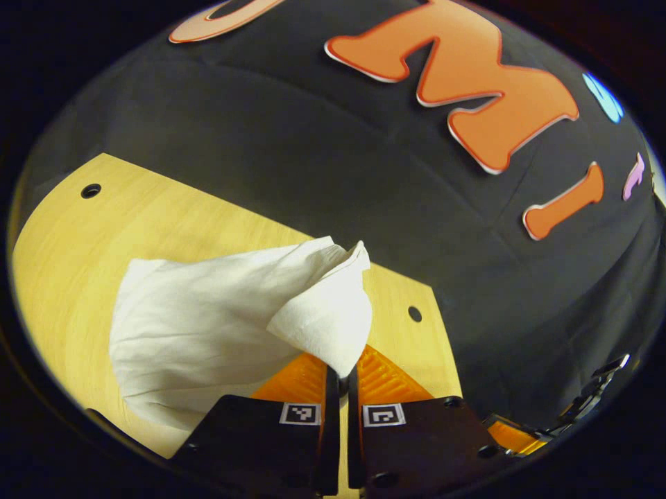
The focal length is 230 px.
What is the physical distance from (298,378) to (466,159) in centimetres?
38.5

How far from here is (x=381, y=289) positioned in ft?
1.784

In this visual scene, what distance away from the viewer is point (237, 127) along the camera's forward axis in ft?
0.954

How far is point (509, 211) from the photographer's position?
0.343 meters

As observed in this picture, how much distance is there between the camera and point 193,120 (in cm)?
27.3

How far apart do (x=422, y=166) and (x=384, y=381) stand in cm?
34.2

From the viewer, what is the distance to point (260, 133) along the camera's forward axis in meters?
0.301

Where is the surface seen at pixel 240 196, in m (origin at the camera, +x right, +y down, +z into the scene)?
(-0.199, -0.129, 0.434)

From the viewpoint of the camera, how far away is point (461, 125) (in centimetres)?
23.2

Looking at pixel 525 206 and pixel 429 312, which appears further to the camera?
pixel 429 312

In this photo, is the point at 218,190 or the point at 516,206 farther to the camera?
the point at 218,190

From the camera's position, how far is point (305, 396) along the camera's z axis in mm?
74

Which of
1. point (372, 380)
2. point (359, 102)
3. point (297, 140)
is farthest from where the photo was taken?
point (297, 140)

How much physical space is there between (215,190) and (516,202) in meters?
0.638

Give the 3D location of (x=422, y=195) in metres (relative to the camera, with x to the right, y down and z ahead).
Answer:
(0.158, -0.110, 0.363)

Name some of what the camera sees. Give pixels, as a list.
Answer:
- wooden table (73, 235)
- white trousers (205, 333)

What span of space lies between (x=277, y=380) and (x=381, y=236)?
42.1 cm

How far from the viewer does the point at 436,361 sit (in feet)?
1.691
